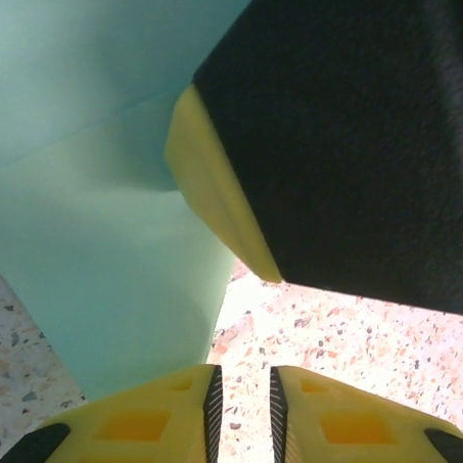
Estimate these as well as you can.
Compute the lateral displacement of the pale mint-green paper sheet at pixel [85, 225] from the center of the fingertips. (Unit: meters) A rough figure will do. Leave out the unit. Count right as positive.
-0.04
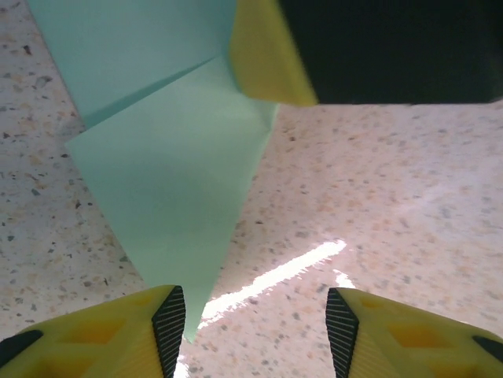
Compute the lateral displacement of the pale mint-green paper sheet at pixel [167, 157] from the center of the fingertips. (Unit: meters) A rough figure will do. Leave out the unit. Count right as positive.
-0.04
